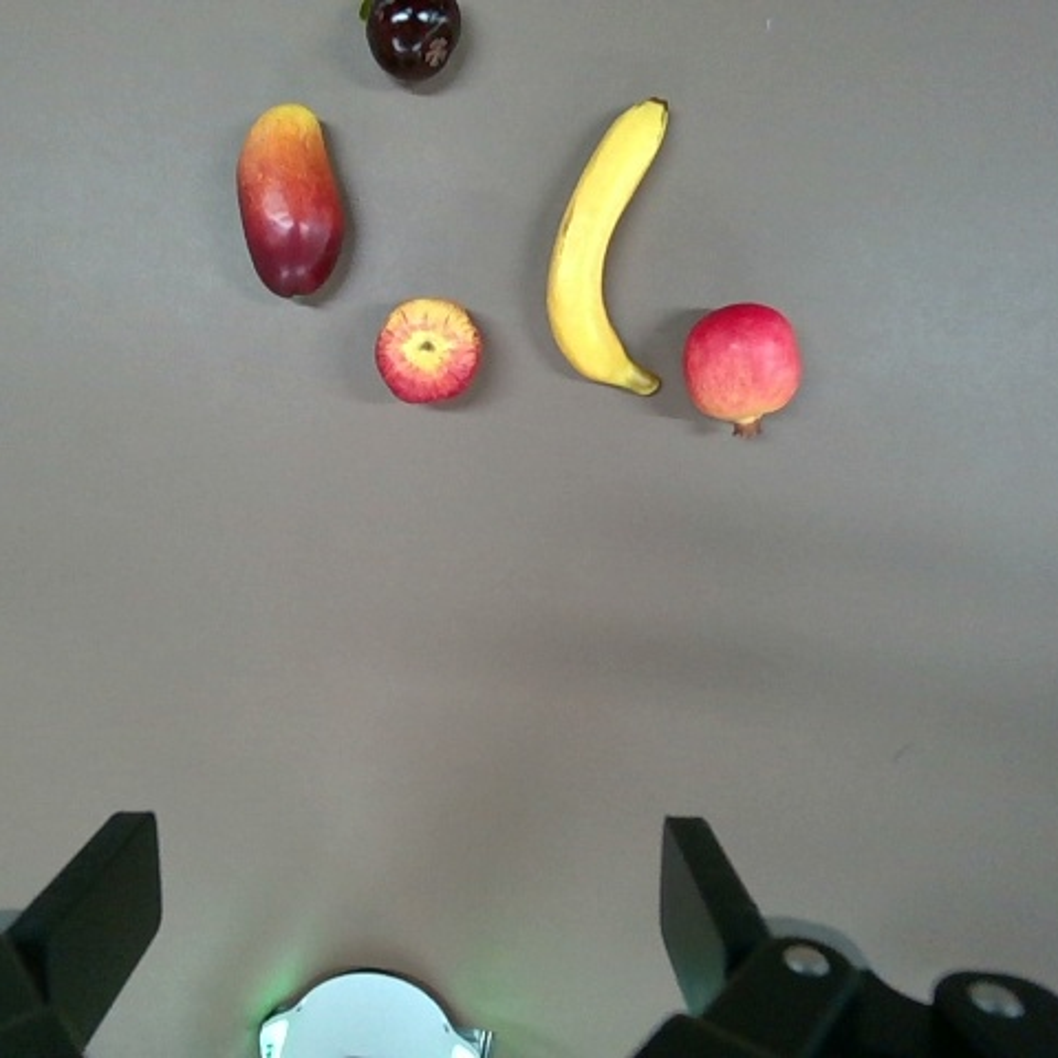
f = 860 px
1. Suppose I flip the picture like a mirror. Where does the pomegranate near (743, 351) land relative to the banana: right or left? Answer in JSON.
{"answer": "left"}
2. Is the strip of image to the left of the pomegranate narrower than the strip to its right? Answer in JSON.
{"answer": "no"}
